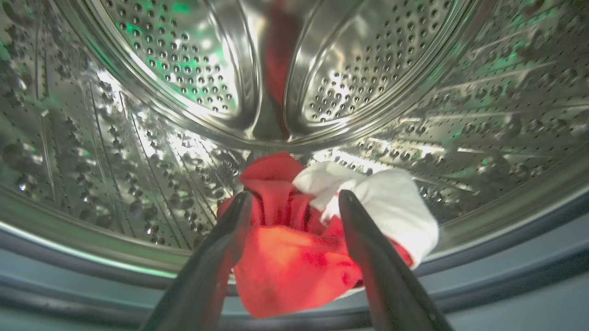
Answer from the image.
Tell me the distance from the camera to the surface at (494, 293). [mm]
About 196 millimeters.

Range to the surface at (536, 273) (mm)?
About 176 millimeters.

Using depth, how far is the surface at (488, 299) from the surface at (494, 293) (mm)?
About 8 millimeters.

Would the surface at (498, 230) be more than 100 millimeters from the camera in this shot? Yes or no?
Yes.

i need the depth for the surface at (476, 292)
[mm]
About 207 millimeters.

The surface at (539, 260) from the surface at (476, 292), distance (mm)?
About 62 millimeters.

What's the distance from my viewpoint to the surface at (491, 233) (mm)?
About 203 millimeters.

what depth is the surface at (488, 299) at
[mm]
About 198 millimeters.

